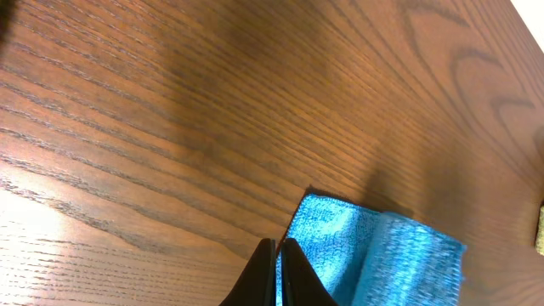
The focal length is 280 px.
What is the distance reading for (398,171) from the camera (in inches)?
10.61

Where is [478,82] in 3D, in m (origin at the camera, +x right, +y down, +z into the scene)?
(0.232, -0.081, 0.310)

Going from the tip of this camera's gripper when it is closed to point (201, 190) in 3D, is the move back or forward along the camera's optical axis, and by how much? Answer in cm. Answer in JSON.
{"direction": "forward", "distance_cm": 8.6}

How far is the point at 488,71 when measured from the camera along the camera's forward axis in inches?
12.37

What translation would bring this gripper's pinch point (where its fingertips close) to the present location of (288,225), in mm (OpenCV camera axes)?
(12, 23, 124)

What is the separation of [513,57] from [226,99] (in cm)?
37.0

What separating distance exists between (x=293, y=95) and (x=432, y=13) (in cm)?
17.0

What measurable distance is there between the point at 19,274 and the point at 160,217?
7.2 centimetres

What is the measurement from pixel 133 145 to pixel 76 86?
4.0cm

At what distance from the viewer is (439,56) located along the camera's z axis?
0.888 feet

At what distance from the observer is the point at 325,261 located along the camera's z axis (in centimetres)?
23.7

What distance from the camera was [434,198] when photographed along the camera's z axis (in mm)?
306

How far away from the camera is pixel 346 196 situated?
243 millimetres

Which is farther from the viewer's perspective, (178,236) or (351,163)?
(351,163)

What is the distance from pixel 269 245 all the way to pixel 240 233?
0.119m

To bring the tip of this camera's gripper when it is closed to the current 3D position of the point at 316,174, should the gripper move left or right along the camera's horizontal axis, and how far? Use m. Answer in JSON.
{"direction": "right", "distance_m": 0.035}

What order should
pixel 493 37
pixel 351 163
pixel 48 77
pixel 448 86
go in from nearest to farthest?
1. pixel 48 77
2. pixel 351 163
3. pixel 448 86
4. pixel 493 37

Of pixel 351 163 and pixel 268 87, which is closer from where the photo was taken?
pixel 268 87

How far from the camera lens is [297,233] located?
0.222 metres

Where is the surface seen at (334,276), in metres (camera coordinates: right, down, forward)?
(0.054, 0.110, 0.245)

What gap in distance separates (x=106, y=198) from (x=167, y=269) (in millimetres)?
61

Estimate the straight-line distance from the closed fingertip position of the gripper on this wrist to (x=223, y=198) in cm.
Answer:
10.0

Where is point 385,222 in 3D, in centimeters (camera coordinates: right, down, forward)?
(10.1, 6.2, 25.1)

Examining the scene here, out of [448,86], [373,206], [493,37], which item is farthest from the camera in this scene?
[493,37]

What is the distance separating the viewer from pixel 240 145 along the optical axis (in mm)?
188

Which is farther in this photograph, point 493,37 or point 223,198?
point 493,37

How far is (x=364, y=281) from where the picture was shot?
0.790 ft
